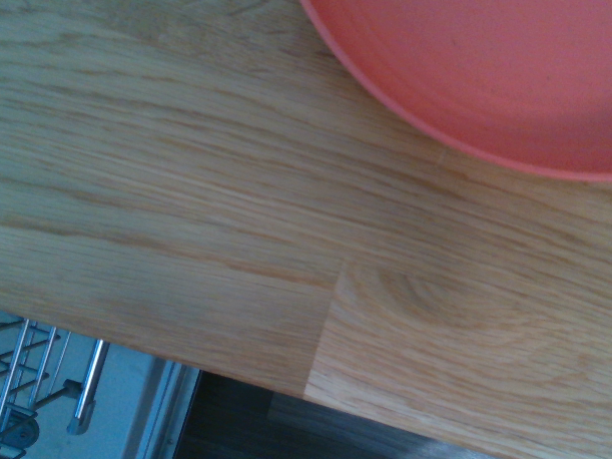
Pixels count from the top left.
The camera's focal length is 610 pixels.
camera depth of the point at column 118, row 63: 8.4 inches.
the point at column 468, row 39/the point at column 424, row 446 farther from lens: The point at column 424, row 446.
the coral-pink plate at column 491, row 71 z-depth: 8.3 inches.
